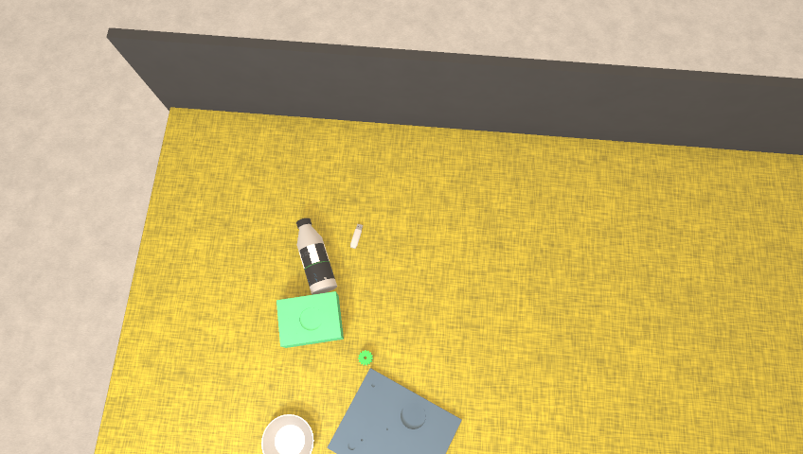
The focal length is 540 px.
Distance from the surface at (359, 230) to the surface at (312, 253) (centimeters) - 11.5 cm
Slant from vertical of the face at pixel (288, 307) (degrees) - 90°
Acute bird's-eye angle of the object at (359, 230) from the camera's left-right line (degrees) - 74°
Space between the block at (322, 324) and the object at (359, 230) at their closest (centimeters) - 10.3 cm
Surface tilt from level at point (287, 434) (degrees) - 0°
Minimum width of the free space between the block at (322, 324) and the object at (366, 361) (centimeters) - 4.3 cm
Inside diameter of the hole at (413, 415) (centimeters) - 4.9 cm
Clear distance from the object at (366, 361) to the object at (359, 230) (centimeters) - 21.0 cm
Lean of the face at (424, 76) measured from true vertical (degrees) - 0°
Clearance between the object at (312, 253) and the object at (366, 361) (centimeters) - 13.7 cm
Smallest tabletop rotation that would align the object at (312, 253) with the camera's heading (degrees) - 20°
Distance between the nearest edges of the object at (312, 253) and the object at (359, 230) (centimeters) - 5.2 cm
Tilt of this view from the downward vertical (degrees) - 16°
